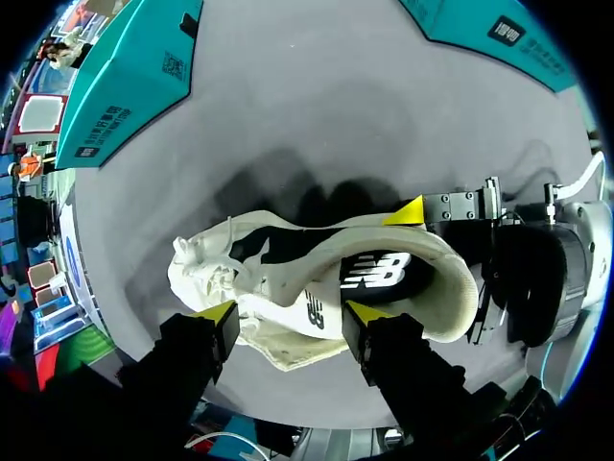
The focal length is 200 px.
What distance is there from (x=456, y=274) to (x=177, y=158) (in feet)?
1.037

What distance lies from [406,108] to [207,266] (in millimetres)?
235

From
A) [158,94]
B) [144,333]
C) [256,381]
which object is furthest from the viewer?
[144,333]

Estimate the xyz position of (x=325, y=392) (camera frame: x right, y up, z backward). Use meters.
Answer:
(0.039, -0.249, -0.237)

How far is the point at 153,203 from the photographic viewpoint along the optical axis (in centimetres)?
25.2

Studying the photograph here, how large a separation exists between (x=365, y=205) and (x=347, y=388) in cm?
26.1

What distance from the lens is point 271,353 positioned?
4.10 inches

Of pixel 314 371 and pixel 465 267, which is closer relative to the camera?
pixel 465 267

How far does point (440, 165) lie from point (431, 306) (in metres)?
0.134

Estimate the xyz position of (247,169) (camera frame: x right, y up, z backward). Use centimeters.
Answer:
(-5.7, 6.5, -20.7)

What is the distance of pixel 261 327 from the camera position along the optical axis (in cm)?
12.9

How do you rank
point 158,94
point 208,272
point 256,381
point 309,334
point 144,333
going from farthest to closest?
point 144,333 > point 256,381 > point 158,94 > point 208,272 > point 309,334

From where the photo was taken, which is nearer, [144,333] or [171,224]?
[171,224]

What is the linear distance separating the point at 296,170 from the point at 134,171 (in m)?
0.296

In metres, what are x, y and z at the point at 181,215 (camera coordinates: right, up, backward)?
(-0.158, 0.019, -0.239)

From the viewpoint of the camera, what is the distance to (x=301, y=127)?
0.185 meters

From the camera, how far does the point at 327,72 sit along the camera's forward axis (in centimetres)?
16.7

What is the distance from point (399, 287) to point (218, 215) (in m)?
0.204

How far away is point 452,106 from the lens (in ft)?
0.458

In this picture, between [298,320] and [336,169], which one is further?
[336,169]

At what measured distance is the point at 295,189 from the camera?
7.79 inches

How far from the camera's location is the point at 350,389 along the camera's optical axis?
226mm

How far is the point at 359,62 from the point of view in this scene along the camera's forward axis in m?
0.156
